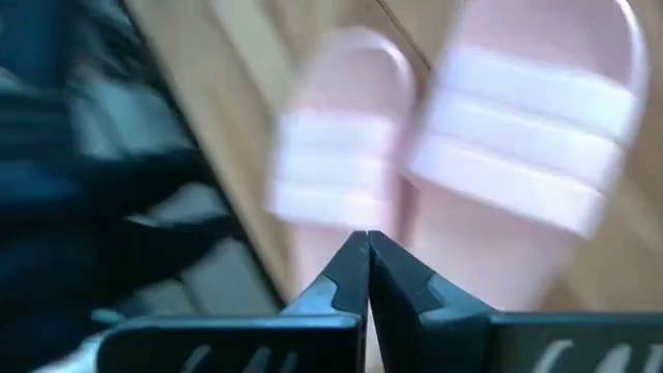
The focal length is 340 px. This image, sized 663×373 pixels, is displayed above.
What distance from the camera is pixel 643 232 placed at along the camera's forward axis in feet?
0.595

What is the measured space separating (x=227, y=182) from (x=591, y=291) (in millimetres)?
298

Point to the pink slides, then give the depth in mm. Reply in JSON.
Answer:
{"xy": [519, 124], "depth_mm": 174}

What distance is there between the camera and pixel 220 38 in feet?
0.995

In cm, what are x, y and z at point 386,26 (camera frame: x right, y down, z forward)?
(3.4, -11.1, 23.1)

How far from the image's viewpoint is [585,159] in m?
0.166

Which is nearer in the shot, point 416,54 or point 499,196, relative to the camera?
point 499,196

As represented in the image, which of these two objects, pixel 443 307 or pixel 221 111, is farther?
pixel 221 111

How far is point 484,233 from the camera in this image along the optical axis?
8.66 inches

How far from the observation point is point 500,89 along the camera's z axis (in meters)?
0.177

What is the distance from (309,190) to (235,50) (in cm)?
15.4

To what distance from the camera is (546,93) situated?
16.9cm

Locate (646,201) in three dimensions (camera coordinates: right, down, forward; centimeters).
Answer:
(16.7, 0.8, 17.9)

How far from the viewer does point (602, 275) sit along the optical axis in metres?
0.194

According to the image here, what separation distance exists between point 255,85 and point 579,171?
24.5cm

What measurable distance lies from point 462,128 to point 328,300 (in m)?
0.152

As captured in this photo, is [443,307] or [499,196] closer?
[443,307]

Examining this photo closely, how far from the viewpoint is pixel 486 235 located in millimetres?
220
